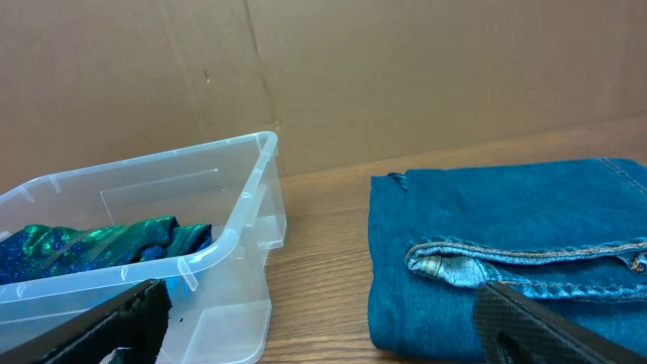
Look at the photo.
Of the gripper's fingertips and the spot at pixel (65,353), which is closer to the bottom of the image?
The spot at pixel (65,353) is closer to the bottom edge than the gripper's fingertips.
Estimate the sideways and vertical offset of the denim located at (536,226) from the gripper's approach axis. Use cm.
In the end effector's frame, pointing the fingers straight at the denim located at (536,226) calls for a shift of 20.3 centimetres right and 9.7 centimetres down.
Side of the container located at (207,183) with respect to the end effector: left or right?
Pretty sure it's left.
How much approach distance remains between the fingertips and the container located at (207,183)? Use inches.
14.2 inches forward.
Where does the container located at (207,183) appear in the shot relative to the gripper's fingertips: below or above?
In the shot, the container located at (207,183) is above the gripper's fingertips.
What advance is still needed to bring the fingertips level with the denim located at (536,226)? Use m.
About 0.192 metres.
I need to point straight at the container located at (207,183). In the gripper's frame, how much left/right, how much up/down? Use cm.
The sideways and vertical offset from the gripper's axis to the container located at (207,183) is 16.7 centimetres left and 13.1 centimetres down.
